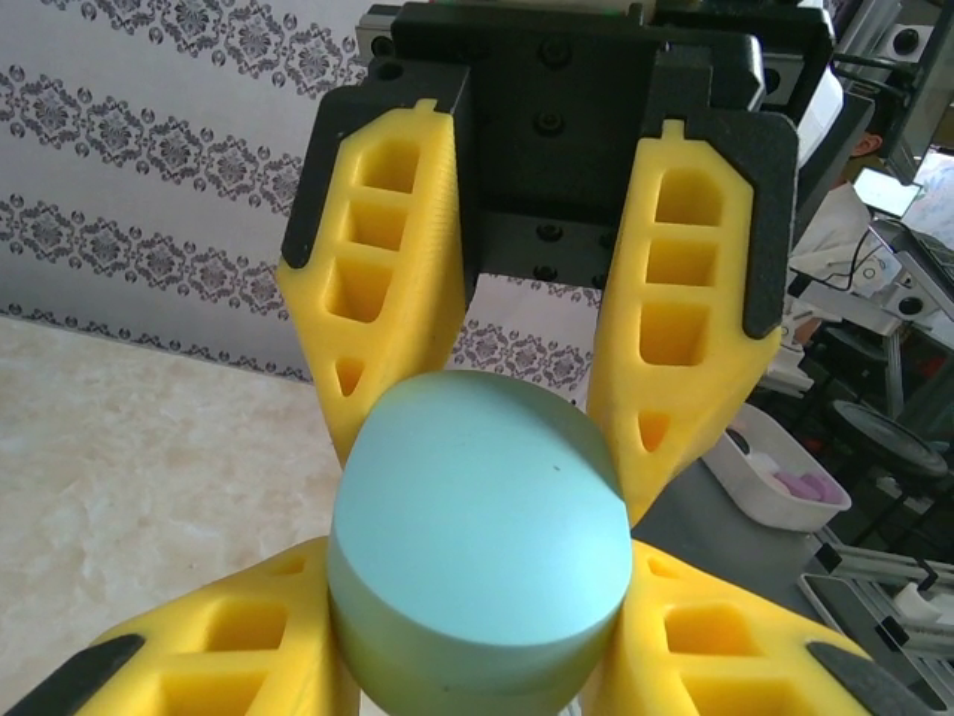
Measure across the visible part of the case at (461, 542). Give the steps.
Actual span ~ 3.8 cm
Edge pixels: (328, 542), (631, 542)
Span in pixels = 631 - 328 = 303 px
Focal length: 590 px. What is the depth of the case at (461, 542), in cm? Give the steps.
Depth = focal length * actual span / span in pixels = 590 * 3.8 / 303 = 7.4 cm
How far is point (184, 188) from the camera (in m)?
0.647
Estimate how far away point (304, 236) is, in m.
0.105
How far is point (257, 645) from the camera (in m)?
0.072
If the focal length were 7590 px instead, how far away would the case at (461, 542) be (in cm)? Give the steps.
Depth = focal length * actual span / span in pixels = 7590 * 3.8 / 303 = 95.2 cm
